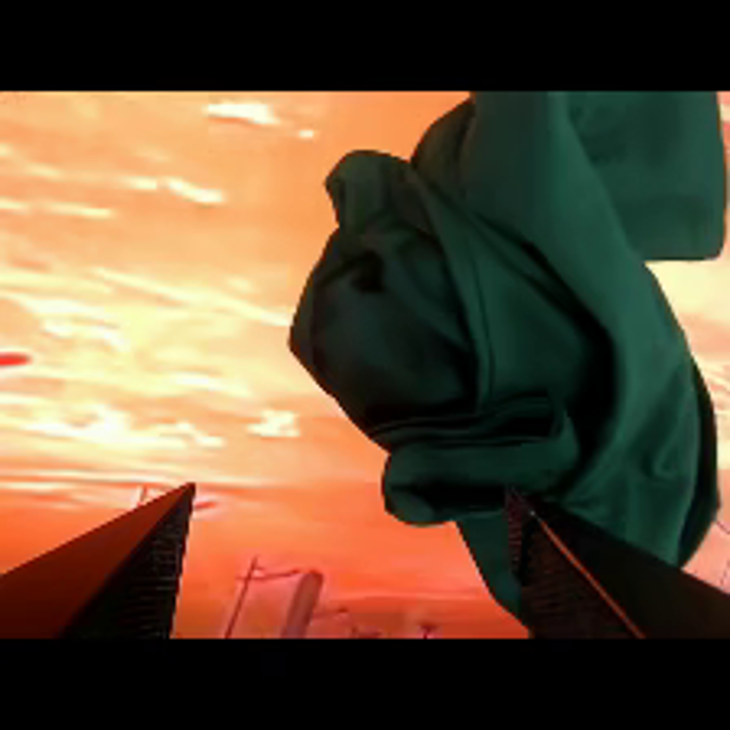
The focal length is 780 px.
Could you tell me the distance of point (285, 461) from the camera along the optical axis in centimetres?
33.9

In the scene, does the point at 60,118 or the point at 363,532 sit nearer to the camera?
the point at 60,118

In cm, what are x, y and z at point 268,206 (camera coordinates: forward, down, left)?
(30.0, -6.5, 2.7)

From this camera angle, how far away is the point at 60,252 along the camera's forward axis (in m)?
0.271

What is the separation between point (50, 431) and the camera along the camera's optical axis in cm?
28.9

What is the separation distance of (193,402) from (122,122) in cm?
10.8

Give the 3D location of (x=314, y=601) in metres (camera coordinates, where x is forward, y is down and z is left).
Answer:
(0.370, 0.106, 0.012)

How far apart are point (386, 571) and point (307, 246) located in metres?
0.168

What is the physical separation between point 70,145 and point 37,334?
66mm

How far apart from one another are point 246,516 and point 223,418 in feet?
0.158

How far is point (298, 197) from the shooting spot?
0.304 metres

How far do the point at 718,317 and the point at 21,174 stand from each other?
36.9cm

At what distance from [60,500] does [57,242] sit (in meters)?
0.098

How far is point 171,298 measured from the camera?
29.4cm

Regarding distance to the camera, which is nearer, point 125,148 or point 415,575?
point 125,148

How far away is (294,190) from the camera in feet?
0.992

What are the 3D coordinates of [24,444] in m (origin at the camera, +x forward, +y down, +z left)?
(0.287, 0.025, 0.116)

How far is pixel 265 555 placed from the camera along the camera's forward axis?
350mm

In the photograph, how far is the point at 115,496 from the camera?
1.013 feet

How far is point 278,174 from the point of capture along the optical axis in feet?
0.976
